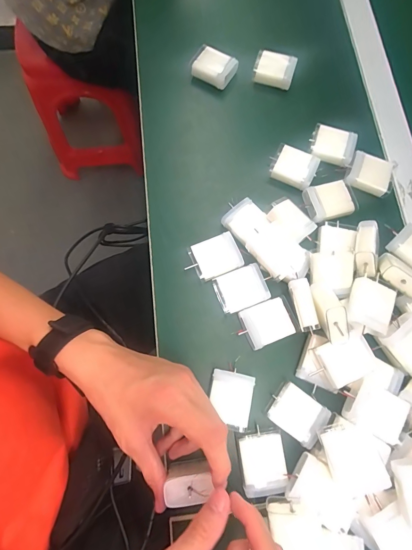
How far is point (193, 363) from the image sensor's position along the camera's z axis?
12.68 inches

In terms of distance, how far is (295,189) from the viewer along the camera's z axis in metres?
0.376

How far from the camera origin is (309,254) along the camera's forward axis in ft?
1.086

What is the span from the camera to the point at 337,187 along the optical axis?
36.1cm

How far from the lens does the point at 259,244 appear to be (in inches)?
13.05

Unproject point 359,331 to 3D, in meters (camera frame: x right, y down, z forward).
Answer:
(0.148, 0.055, 0.303)

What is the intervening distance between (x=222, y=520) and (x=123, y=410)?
107 mm

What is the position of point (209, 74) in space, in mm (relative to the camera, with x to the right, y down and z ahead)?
(4, -253, 397)

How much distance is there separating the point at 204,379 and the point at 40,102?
0.960 m

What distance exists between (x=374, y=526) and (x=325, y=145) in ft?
1.249

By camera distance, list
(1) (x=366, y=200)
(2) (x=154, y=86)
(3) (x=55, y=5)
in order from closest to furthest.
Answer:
(1) (x=366, y=200) → (2) (x=154, y=86) → (3) (x=55, y=5)

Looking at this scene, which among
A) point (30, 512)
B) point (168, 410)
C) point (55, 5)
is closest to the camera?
point (168, 410)

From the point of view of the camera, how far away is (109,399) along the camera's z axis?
0.267m

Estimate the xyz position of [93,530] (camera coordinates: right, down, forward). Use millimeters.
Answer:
(-149, 338, 417)

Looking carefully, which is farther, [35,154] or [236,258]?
[35,154]

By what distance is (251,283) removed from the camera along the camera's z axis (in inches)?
13.07

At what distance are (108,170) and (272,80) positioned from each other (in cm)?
84.7

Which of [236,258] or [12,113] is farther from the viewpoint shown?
[12,113]

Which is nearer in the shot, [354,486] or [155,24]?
[354,486]

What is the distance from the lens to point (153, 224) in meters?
0.358

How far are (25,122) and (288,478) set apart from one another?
1.487m

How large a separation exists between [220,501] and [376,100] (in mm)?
486

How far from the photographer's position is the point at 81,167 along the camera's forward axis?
1.121 metres
